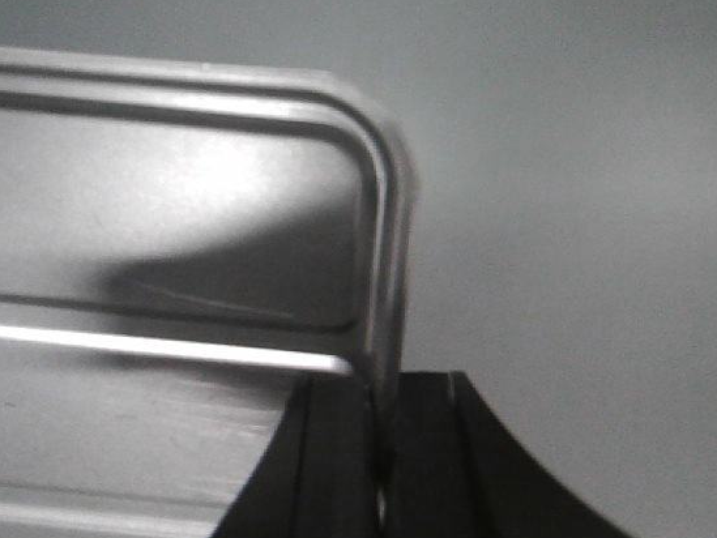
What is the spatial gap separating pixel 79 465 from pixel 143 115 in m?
0.073

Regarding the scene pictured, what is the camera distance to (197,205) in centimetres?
11.8

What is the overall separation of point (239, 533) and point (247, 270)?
0.054m

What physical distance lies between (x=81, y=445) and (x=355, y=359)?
6.1 centimetres

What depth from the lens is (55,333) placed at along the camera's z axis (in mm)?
128

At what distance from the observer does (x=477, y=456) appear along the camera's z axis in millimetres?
88

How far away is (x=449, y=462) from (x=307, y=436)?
0.84 inches

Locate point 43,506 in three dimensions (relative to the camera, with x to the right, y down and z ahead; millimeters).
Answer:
(-66, 50, 140)

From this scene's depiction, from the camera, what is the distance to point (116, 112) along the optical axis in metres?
0.114

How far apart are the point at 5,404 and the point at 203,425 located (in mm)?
39

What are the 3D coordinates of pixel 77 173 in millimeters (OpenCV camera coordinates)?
(-52, -18, 120)

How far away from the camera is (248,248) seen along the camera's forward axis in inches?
4.67

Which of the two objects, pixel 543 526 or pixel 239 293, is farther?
pixel 239 293

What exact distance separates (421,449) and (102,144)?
7.7 centimetres

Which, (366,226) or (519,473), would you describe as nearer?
(519,473)

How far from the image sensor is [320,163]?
113 mm

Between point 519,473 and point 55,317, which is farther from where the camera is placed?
point 55,317

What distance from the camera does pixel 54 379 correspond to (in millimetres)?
130

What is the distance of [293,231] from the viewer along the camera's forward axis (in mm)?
117

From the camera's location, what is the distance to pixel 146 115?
0.375ft

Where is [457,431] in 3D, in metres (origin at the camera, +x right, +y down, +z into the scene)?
(0.015, 0.024, 0.098)
